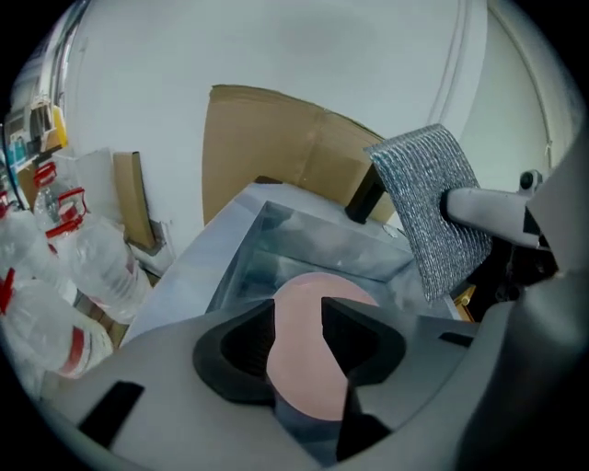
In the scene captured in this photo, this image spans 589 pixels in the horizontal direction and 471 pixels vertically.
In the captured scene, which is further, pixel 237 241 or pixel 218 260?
pixel 237 241

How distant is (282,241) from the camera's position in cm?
29.1

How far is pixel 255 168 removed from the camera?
0.332 metres

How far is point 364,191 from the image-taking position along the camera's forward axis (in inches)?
10.64

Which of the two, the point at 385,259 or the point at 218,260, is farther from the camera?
the point at 385,259

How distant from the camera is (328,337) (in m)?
0.083

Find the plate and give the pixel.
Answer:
(317, 299)

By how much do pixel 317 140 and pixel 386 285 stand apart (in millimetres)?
448

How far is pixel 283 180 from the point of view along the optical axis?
34.6 cm

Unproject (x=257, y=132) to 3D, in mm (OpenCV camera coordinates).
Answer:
(-92, -242, 281)

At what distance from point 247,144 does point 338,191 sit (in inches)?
10.38

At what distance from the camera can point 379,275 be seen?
349mm

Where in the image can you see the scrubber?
(433, 212)

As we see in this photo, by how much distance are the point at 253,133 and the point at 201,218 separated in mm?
344

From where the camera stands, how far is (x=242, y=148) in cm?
30.4

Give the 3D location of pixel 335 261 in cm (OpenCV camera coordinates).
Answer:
(9.4, 6.7, 32.0)

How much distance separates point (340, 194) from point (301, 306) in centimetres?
29.2

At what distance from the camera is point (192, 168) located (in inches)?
13.59
